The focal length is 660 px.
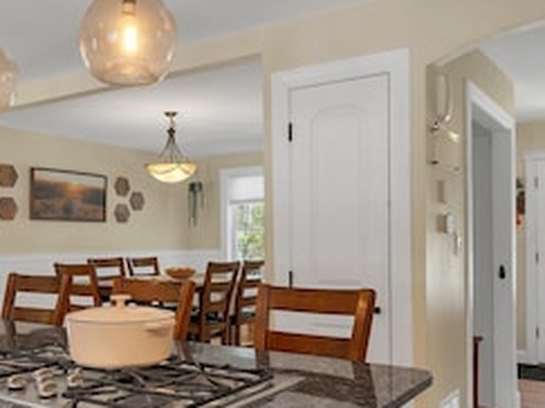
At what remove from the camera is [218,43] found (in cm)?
381

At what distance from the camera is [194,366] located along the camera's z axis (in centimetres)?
165

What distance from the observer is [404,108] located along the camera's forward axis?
3215 millimetres

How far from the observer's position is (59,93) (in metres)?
4.50

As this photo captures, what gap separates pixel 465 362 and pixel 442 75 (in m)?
1.53

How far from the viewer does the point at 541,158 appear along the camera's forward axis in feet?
22.7

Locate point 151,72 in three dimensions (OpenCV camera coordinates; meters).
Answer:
(-0.36, -0.37, 1.95)

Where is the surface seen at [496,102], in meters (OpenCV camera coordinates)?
(1.39, -0.61, 4.64)

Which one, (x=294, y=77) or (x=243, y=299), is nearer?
(x=294, y=77)

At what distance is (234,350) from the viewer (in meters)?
1.99

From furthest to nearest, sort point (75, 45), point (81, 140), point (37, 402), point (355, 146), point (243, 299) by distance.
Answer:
1. point (81, 140)
2. point (243, 299)
3. point (75, 45)
4. point (355, 146)
5. point (37, 402)

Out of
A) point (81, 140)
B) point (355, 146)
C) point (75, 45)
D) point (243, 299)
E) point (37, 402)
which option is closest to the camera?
point (37, 402)

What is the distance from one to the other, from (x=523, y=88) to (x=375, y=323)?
9.38ft

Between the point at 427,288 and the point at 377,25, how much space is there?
1.24 m

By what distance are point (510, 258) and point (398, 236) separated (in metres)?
2.26

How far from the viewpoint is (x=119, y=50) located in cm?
186

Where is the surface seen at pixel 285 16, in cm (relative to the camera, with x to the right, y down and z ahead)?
(4, -91, 354)

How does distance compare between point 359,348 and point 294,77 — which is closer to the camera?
point 359,348

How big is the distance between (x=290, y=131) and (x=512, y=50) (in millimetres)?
1636

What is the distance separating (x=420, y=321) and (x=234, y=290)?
1826 mm

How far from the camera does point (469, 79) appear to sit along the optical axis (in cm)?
393

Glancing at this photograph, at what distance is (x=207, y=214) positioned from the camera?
911 centimetres
